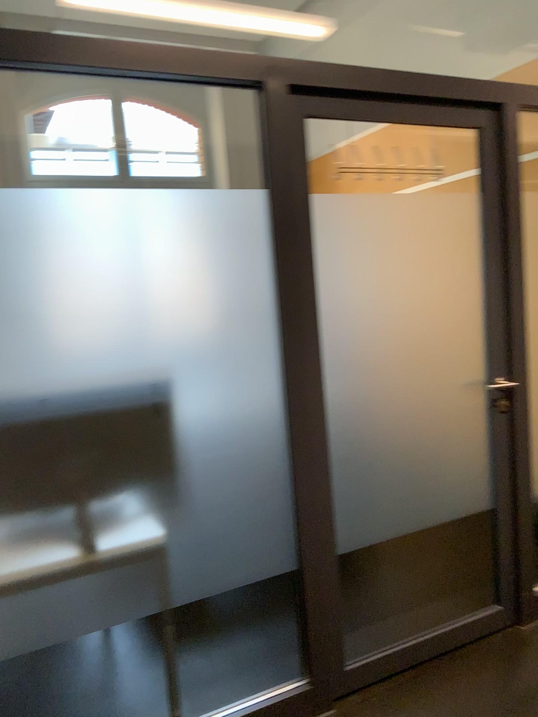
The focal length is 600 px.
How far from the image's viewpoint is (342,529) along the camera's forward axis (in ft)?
6.84

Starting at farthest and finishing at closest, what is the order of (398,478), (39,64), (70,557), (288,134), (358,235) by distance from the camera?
1. (398,478)
2. (358,235)
3. (288,134)
4. (70,557)
5. (39,64)

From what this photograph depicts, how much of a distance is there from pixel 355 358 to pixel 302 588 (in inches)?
32.2

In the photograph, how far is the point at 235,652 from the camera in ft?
7.74

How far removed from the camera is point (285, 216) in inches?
72.6

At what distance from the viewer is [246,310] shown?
6.04ft

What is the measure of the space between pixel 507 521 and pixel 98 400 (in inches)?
66.7

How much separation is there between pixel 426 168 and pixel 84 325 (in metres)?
3.09

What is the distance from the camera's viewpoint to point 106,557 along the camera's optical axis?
5.64ft

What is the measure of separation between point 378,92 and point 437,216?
18.7 inches

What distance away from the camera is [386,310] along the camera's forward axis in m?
2.10

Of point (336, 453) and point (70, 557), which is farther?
point (336, 453)

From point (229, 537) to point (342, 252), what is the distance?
3.26 ft

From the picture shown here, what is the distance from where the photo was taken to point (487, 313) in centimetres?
231

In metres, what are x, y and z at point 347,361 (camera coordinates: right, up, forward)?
(0.26, -0.02, 2.04)

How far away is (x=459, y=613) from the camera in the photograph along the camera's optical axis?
2.49 metres

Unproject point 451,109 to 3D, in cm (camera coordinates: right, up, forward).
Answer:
(65, 88, 213)

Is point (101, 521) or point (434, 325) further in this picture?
point (434, 325)

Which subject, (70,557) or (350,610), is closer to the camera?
(70,557)

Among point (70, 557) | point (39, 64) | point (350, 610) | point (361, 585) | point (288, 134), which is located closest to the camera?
point (39, 64)

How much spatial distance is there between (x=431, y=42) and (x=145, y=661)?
3975mm

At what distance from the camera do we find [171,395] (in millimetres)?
1748

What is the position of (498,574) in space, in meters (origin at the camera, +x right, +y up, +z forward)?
(0.94, -0.90, 2.45)
